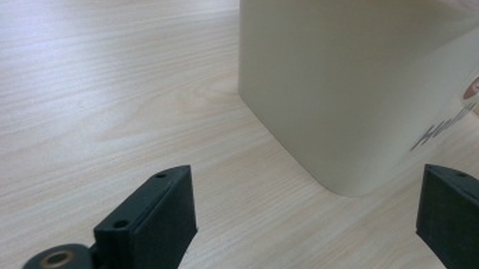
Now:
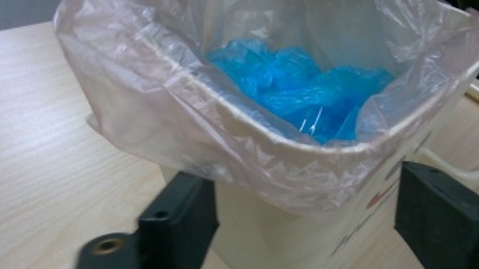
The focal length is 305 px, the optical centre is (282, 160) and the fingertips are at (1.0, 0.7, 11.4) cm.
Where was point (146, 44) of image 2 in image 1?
out of view
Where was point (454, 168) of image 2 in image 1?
out of view
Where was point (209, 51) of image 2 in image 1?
out of view
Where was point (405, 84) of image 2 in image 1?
out of view
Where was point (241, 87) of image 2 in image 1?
out of view
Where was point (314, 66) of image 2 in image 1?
out of view
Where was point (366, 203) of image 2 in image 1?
[464, 88]
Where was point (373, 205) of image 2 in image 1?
[467, 98]
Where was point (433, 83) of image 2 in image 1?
out of view
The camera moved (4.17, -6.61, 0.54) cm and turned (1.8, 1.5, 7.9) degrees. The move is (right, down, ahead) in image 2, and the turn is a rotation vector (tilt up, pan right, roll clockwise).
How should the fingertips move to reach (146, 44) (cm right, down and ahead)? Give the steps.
Match in image 1: out of view, so can't triangulate
Depth ≈ 9.8 cm
Right of the camera = (x - centre x) * depth / focal length = (146 - 282) * 9.8 / 305 = -4.4 cm
Down from the camera = (y - centre y) * depth / focal length = (44 - 160) * 9.8 / 305 = -3.7 cm
Offset = (right, down, depth) - fingertips = (-4.4, -3.7, 9.8) - (1.0, 0.7, 11.4) = (-5.4, -4.4, -1.6) cm
Between the fingers? no
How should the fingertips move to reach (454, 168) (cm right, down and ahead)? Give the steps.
Match in image 1: out of view, so can't triangulate
Depth ≈ 26.9 cm
Right of the camera ≈ 15.3 cm
Down from the camera ≈ 0.8 cm
Offset = (right, down, depth) - fingertips = (15.3, 0.8, 26.9) - (1.0, 0.7, 11.4) = (14.3, 0.1, 15.5) cm
Between the fingers? no
